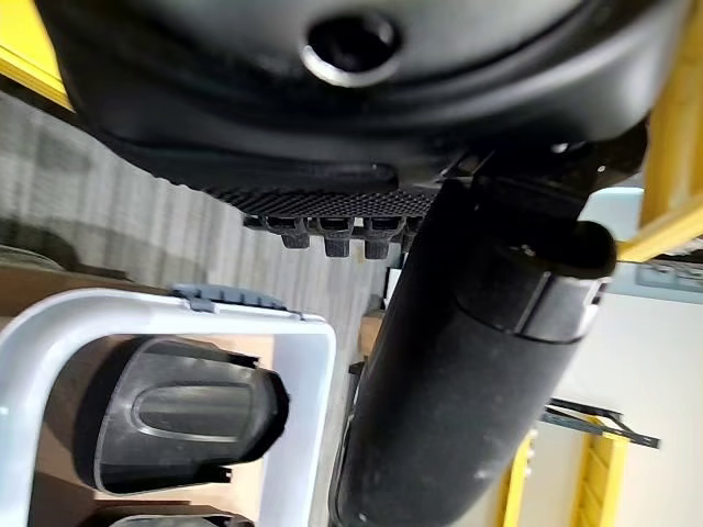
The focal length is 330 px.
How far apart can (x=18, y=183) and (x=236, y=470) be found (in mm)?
501

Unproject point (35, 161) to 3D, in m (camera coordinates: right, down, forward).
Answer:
(-0.485, -0.171, 0.479)

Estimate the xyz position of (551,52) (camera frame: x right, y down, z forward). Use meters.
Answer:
(0.022, -0.027, 0.039)

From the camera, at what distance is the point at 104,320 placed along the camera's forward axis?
7.80 inches

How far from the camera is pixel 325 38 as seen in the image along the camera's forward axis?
0.133 feet

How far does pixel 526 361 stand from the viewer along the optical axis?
51 mm

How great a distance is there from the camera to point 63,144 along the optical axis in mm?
506

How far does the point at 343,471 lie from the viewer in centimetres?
7.3

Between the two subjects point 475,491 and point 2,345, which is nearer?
point 475,491

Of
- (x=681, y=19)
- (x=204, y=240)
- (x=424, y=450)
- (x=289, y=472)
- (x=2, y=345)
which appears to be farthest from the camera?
(x=204, y=240)

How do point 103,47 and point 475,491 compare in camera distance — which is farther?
point 475,491

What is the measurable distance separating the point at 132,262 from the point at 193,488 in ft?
1.53

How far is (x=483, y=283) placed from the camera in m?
0.05

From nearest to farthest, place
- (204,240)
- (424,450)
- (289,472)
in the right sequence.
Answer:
(424,450), (289,472), (204,240)

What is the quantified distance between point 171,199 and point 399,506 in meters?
0.77

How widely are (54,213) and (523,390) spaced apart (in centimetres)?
68.9

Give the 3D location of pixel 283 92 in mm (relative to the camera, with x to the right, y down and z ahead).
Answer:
(-11, -25, 45)

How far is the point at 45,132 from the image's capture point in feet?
1.59

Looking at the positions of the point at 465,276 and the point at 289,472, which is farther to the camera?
the point at 289,472

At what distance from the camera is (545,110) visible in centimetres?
4.4

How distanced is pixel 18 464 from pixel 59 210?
0.51 metres

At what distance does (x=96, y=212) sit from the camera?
55.9 centimetres
